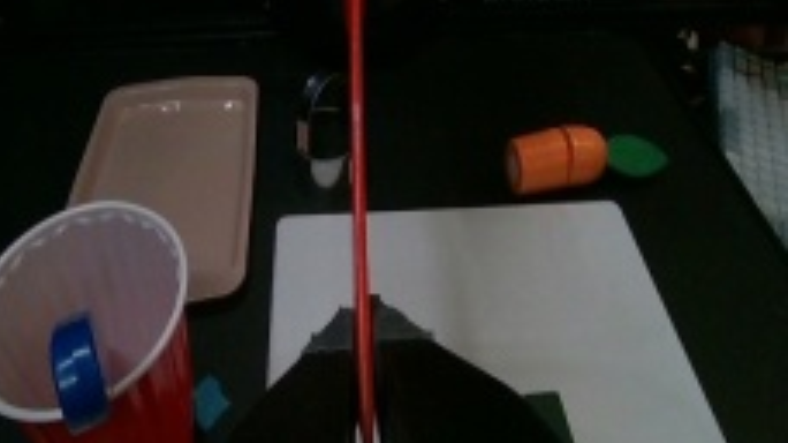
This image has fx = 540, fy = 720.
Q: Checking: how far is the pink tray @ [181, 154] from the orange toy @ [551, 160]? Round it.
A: About 0.34 metres
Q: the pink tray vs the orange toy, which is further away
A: The pink tray
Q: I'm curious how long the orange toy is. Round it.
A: About 0.08 metres
